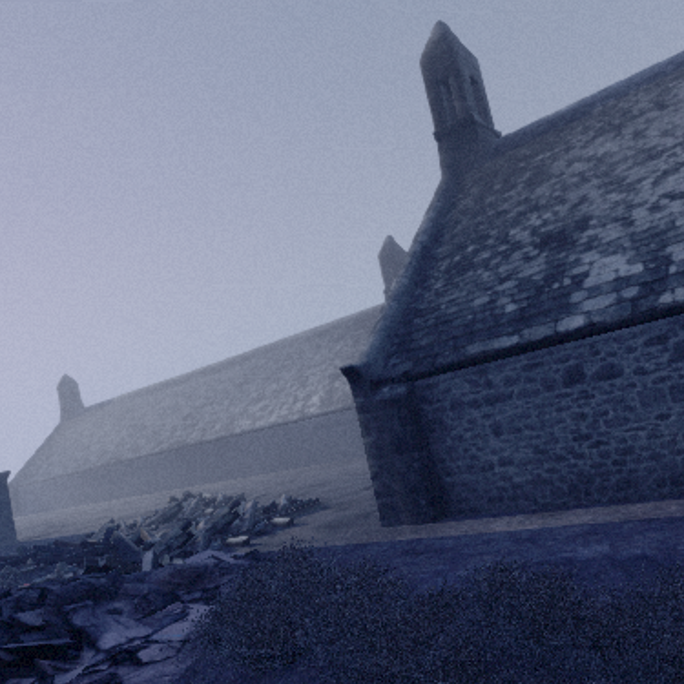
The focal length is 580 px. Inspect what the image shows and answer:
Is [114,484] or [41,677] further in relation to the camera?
[114,484]

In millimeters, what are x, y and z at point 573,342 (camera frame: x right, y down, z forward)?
(3881, 14, 9431)

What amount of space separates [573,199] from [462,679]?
1049cm

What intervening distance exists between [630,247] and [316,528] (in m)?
8.74

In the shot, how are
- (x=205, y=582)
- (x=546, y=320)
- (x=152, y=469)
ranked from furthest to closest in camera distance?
(x=152, y=469) → (x=546, y=320) → (x=205, y=582)

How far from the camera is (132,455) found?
150ft

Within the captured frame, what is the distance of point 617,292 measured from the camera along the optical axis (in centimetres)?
921

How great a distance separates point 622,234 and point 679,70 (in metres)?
6.21

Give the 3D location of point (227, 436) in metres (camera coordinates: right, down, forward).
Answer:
(-7.33, 6.29, 38.59)

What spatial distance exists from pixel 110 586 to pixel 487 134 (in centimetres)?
1463

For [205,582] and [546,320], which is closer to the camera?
[205,582]

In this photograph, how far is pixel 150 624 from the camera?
7.81 m

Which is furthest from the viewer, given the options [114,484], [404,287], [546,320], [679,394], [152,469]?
[114,484]

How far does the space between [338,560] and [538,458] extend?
3826 millimetres

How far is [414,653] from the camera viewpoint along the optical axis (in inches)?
182

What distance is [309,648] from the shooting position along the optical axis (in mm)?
5506

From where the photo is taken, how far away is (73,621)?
7.80 metres

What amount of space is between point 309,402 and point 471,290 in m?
24.3

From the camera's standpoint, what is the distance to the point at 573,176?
12702 millimetres

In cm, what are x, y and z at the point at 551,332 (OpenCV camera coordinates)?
(351, -14, 944)

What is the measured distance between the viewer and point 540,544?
772cm

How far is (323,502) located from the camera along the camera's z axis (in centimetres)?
1714

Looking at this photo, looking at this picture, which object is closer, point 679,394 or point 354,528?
point 679,394
